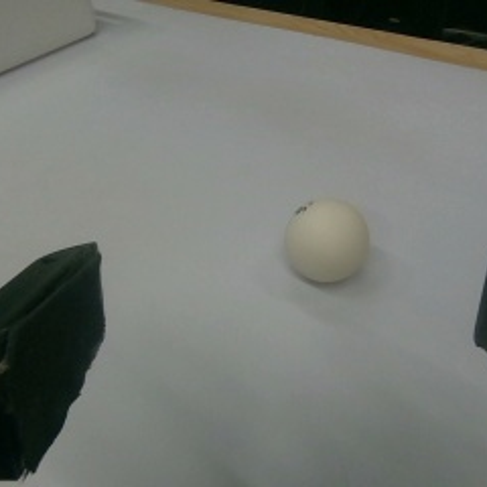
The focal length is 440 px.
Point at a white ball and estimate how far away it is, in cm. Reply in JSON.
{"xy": [327, 240], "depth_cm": 19.6}
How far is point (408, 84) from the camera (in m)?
0.370
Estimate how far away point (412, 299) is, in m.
0.213
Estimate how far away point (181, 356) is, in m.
0.198
